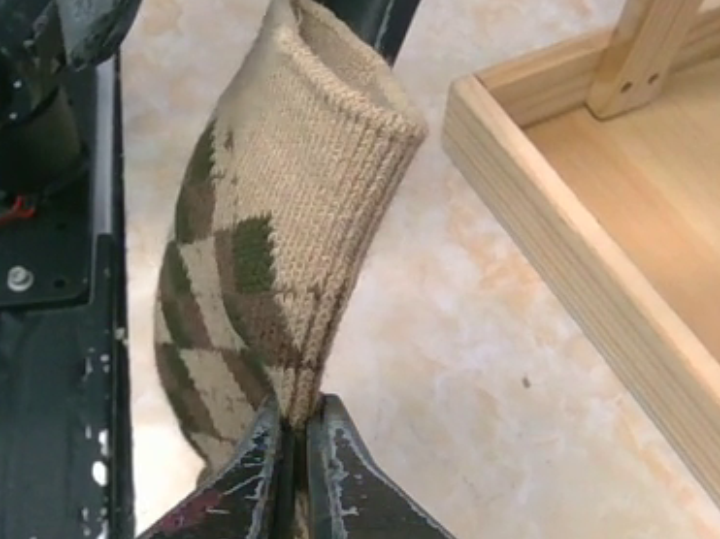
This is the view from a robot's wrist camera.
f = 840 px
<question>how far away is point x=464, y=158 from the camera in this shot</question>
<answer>~19.9 in</answer>
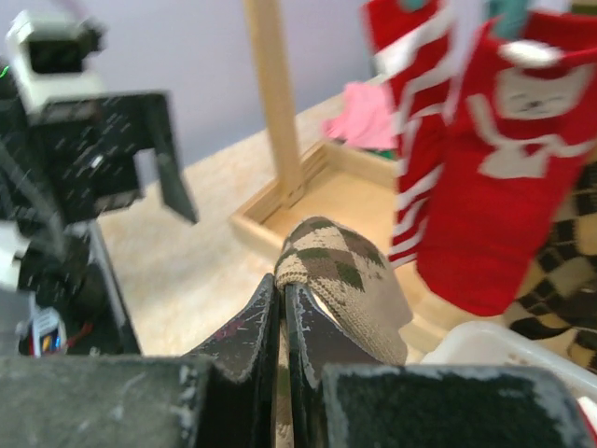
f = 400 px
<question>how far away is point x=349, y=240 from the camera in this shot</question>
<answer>~6.2 in</answer>
